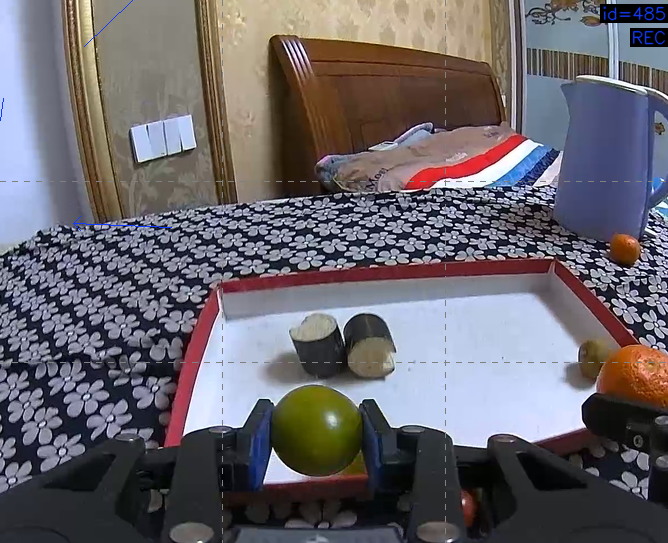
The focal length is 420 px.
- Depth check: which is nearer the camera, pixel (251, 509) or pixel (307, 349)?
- pixel (251, 509)
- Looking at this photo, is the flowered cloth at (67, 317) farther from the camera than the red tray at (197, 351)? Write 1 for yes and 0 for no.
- 1
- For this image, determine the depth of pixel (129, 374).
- approx. 0.299 meters
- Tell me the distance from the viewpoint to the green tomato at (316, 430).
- approx. 0.126 meters
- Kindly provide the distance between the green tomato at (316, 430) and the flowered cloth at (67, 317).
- approx. 0.379 meters
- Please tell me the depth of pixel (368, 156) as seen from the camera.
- approx. 1.285 meters
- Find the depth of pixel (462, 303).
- approx. 0.367 meters
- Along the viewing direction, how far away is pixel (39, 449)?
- approx. 0.222 meters
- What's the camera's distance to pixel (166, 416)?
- approx. 0.256 meters
